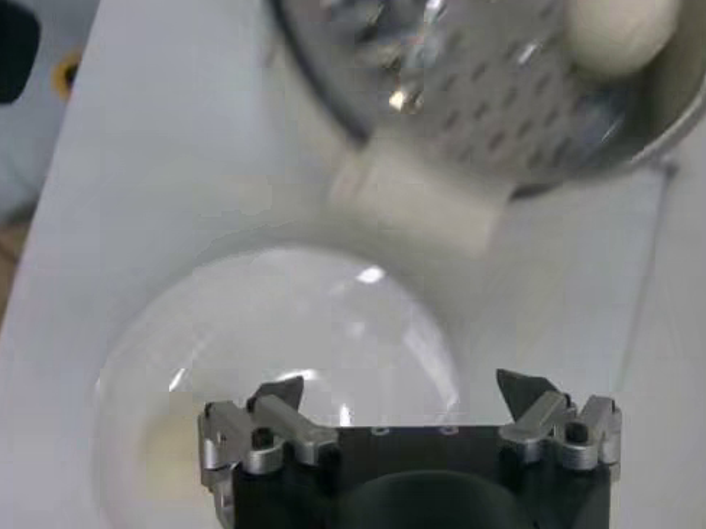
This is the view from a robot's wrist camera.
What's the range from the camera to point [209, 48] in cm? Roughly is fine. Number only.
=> 41
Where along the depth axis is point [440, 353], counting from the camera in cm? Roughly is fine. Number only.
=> 44
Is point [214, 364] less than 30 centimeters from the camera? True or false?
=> False.
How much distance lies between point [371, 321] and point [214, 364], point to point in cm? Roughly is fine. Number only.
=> 14
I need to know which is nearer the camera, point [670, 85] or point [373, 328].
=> point [670, 85]
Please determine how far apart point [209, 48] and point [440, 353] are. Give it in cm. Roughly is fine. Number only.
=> 33
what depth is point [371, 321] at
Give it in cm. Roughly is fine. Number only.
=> 43
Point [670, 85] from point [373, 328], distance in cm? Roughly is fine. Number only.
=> 29
